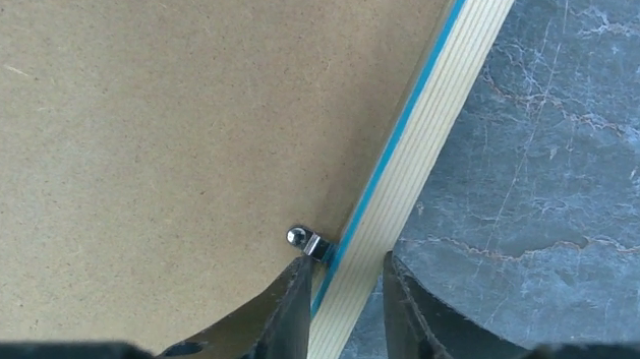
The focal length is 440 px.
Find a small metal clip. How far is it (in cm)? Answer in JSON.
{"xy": [303, 237], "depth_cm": 15.7}
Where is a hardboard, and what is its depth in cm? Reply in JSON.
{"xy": [160, 105], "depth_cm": 14.1}
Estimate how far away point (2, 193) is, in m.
0.138
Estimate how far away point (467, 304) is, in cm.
18.1
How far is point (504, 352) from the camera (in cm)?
7.1
